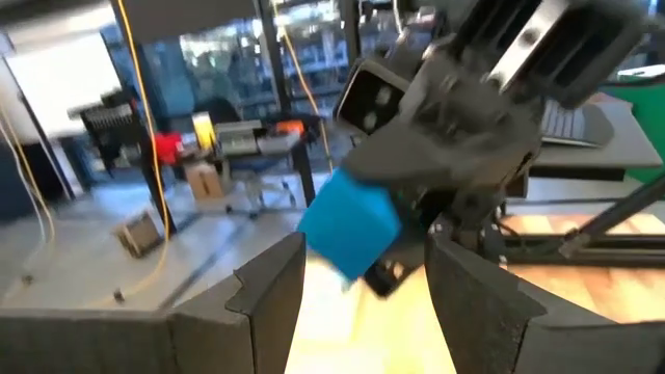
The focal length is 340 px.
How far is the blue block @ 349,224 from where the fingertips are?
Roughly 1.0cm.
